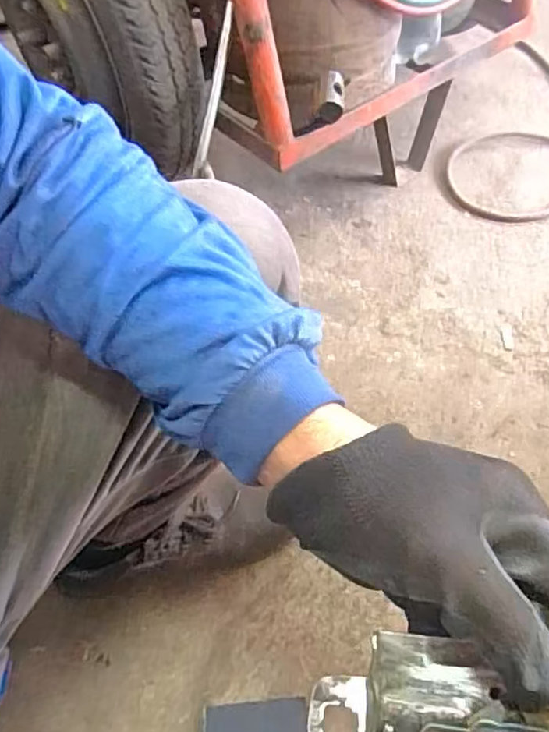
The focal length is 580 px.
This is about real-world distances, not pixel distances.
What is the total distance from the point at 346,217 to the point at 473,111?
1.412 ft

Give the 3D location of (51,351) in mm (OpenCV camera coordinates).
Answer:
(-139, -10, 378)

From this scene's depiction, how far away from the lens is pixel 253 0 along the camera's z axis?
70.6 centimetres

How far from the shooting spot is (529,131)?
1.177m

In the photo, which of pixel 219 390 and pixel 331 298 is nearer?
pixel 219 390

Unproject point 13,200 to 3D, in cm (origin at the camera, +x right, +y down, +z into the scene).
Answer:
(-12.7, -8.2, 29.4)

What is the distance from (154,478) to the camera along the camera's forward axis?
0.445 m

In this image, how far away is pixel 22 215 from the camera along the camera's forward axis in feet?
0.951

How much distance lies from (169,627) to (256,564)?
12.3 cm

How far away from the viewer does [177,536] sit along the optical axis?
2.194 feet

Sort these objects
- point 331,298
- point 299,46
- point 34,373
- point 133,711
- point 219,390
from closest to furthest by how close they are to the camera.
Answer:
point 219,390 < point 34,373 < point 133,711 < point 299,46 < point 331,298

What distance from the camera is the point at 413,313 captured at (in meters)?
0.943

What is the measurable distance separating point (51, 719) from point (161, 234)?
0.627 metres

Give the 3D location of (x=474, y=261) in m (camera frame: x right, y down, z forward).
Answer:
(0.356, -0.185, 1.002)

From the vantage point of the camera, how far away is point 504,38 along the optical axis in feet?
3.251

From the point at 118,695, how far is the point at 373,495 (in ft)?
1.969

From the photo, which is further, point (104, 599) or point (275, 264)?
point (104, 599)

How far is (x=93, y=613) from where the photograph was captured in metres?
0.735

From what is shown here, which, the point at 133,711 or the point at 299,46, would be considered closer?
the point at 133,711

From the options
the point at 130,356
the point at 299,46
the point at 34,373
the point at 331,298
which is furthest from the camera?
the point at 331,298

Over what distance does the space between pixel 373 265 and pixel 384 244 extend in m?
0.060

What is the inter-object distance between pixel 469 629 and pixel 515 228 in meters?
0.977

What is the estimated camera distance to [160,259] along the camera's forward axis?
287 mm
